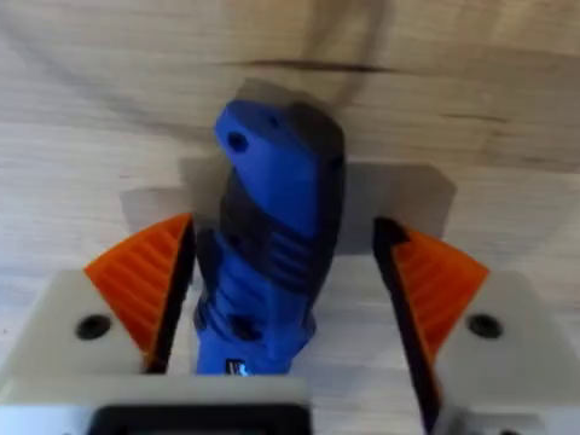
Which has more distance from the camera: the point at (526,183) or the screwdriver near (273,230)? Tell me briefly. The point at (526,183) is the farther one.
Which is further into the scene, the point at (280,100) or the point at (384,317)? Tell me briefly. Probably the point at (384,317).
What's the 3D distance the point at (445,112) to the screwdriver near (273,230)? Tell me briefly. They're about 7.8 cm apart.
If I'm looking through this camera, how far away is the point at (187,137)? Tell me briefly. The depth is 17.2 cm.
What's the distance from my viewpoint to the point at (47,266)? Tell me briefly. It's roughly 21.7 cm from the lens.
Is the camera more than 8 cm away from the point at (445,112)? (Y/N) Y
